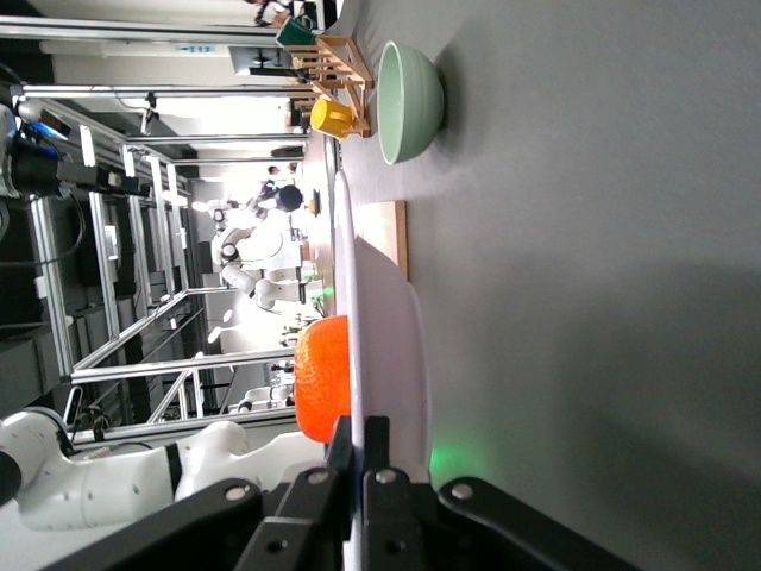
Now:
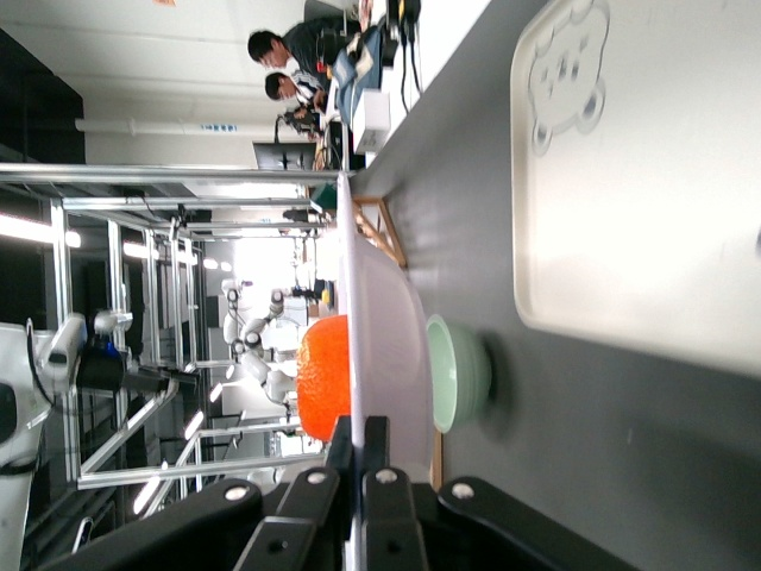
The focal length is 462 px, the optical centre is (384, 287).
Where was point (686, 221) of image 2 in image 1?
out of view
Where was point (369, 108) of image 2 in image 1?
out of view
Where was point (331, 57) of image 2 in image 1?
out of view
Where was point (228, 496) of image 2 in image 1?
on the gripper
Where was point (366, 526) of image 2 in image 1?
on the gripper
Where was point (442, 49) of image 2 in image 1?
out of view
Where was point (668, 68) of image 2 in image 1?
out of view
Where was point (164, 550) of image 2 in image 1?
on the gripper
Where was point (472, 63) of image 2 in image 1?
out of view
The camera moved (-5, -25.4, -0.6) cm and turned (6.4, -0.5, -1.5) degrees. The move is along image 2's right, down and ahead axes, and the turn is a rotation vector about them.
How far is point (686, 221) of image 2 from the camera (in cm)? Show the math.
In image 1: out of view, so can't triangulate
Estimated depth ≈ 26.4 cm
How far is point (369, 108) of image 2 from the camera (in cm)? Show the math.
In image 1: out of view, so can't triangulate
Estimated depth ≈ 111.5 cm
